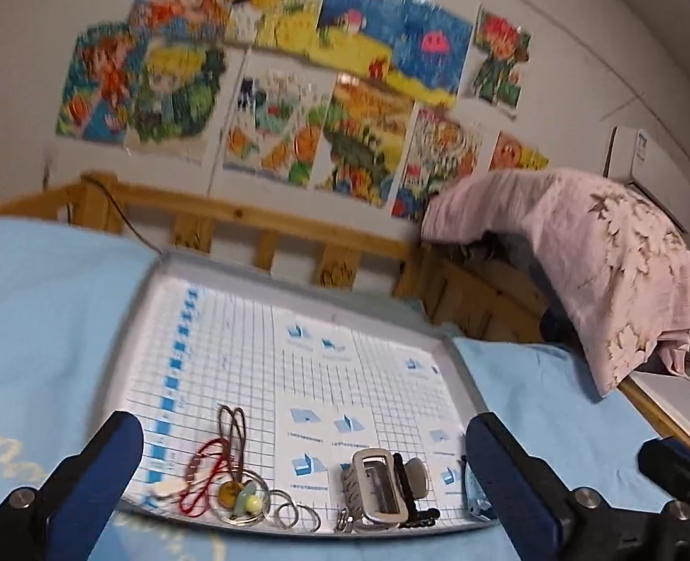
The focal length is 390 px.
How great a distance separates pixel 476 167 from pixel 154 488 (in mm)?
1326

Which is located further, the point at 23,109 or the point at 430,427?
the point at 23,109

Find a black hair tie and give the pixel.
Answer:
(406, 481)

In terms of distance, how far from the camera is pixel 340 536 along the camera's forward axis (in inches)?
8.21

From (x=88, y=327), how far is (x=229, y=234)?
2.903 ft

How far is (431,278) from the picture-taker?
124.3 centimetres

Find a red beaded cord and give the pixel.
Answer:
[203, 471]

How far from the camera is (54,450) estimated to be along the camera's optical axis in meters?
0.172

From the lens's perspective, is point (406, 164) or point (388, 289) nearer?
point (406, 164)

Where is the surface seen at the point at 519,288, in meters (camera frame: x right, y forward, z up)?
(0.431, 0.888, -0.014)

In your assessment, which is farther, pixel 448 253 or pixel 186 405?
pixel 448 253

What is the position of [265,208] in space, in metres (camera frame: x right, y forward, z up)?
(-0.235, 1.136, 0.216)

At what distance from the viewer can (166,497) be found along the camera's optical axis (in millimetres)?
195

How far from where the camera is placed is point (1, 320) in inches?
8.33

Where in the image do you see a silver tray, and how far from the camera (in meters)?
(133, 319), 0.275 meters

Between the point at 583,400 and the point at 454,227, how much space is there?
0.650 metres

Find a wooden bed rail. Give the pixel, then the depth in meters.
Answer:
(251,216), 1.099 meters

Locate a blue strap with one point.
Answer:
(471,490)

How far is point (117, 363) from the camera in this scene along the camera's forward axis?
236 mm

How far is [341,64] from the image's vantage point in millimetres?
1050

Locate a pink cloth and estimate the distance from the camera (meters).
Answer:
(595, 256), 0.600 meters

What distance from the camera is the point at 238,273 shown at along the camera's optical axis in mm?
388

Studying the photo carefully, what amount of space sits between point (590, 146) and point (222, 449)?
174.5 cm
